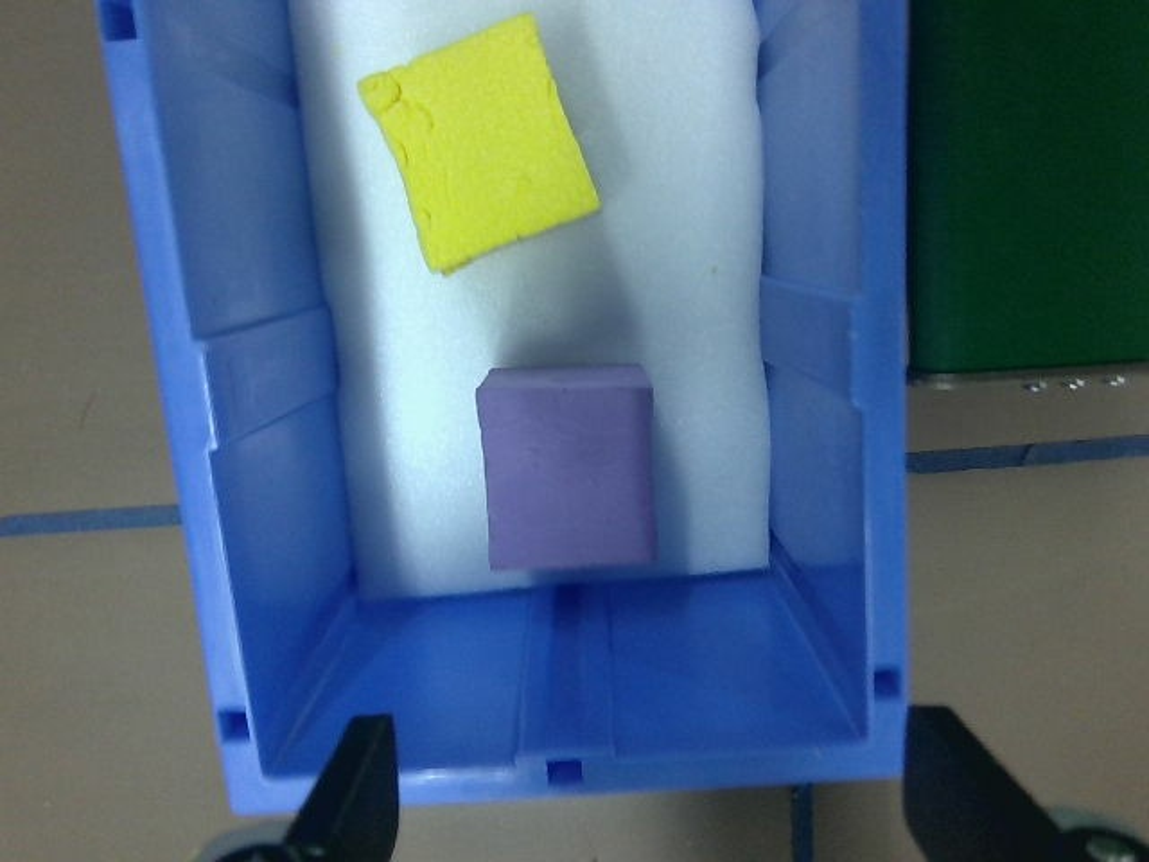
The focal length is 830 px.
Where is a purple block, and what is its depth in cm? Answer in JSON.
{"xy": [570, 466], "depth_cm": 28.0}
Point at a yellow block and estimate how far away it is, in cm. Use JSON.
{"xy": [476, 140], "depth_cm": 28.3}
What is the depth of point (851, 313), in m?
0.233
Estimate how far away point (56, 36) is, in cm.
33.2
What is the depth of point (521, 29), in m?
0.277
